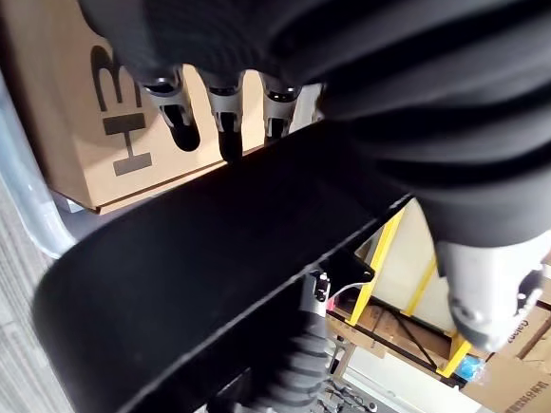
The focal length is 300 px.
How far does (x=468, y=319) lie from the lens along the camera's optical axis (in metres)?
0.148

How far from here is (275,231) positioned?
0.371 ft

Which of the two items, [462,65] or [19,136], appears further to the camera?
[19,136]

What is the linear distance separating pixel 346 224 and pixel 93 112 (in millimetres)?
237

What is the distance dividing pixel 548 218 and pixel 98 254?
5.97 inches

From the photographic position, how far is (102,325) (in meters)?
0.091

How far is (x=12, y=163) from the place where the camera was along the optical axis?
0.256m

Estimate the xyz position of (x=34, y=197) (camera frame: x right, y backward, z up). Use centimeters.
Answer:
(-22.2, -27.4, 0.8)

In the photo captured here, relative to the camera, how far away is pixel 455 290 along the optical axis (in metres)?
0.138

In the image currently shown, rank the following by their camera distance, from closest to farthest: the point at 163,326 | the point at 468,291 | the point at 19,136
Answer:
the point at 163,326, the point at 468,291, the point at 19,136

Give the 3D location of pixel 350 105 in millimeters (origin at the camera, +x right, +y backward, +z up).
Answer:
(17, -70, 22)

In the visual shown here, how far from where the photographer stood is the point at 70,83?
23.8 cm

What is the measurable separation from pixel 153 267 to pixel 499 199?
0.354 ft

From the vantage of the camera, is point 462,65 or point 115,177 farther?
point 115,177

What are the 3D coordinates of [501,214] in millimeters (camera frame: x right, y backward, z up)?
(66, -89, -2)

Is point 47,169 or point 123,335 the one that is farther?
point 47,169

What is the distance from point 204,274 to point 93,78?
220 mm

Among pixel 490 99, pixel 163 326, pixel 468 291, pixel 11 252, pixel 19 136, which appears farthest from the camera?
pixel 11 252

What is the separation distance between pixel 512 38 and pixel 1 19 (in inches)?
11.99

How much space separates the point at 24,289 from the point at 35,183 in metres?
0.673

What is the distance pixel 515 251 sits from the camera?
0.104 metres

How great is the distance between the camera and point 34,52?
227mm

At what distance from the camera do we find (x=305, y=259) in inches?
4.16
